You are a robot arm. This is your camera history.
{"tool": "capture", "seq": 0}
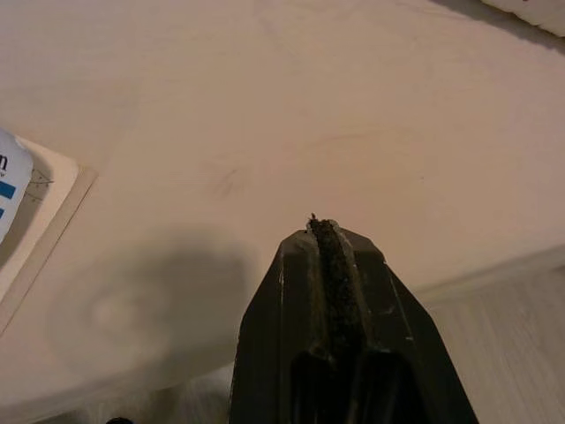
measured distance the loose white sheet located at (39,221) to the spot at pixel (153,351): 0.117 m
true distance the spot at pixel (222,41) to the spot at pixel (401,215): 0.207 m
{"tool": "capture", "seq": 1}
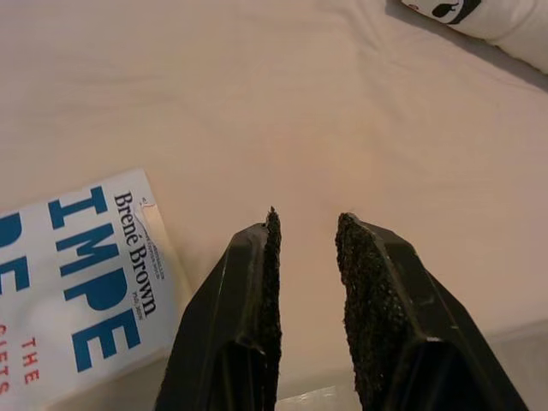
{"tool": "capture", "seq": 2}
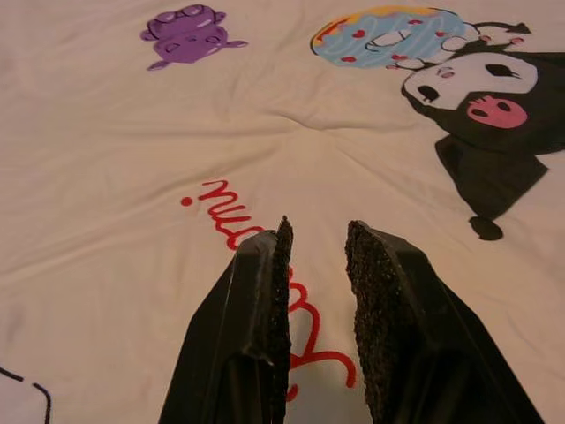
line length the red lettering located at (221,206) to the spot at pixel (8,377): 0.128 m
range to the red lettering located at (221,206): 0.212 m
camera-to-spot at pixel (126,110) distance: 0.281 m
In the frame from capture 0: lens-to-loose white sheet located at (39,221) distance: 0.237 m
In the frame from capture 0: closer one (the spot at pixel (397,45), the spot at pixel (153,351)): the spot at pixel (153,351)
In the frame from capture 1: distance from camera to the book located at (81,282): 0.227 m
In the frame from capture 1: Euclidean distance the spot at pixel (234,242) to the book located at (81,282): 0.191 m
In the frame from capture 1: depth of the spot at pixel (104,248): 0.238 m
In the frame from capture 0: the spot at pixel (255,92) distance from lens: 0.290 m
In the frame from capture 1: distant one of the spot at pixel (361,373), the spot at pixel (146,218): the spot at pixel (146,218)
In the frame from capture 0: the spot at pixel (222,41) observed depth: 0.299 m
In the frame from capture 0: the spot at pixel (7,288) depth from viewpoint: 0.217 m
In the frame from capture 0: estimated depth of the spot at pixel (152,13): 0.300 m
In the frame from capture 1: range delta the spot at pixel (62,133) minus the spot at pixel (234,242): 0.191 m
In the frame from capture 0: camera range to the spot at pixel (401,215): 0.280 m
